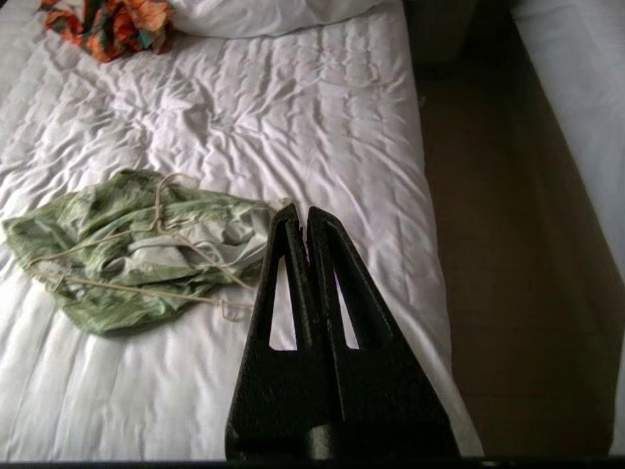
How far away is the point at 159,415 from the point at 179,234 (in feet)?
0.933

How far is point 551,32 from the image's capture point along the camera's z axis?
4.740 feet

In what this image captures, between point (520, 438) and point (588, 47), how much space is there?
1088 millimetres

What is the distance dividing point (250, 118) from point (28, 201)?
1.600ft

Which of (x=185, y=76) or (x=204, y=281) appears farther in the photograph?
(x=185, y=76)

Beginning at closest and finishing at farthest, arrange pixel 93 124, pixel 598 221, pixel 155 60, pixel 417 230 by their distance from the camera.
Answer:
pixel 417 230 → pixel 93 124 → pixel 155 60 → pixel 598 221

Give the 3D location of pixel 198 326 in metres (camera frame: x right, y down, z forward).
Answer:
(-0.181, 0.146, 0.650)

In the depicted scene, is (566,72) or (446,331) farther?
(566,72)

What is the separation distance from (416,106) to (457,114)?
3.186 ft

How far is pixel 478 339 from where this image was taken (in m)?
1.283

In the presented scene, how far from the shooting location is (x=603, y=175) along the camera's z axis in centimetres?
114.7

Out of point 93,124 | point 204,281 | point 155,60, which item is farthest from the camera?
point 155,60

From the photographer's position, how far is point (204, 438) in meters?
0.568

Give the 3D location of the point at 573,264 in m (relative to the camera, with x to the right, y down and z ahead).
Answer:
(0.783, 0.090, 1.335)

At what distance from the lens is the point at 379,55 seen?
1088 mm

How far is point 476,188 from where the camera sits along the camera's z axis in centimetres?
166.4

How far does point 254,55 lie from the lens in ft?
3.493

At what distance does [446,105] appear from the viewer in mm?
1938

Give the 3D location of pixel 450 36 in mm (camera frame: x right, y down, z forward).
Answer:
(581, -841, 1838)

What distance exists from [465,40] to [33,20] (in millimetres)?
1684

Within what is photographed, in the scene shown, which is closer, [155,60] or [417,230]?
[417,230]

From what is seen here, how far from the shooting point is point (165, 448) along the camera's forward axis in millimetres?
560

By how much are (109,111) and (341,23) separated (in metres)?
0.660
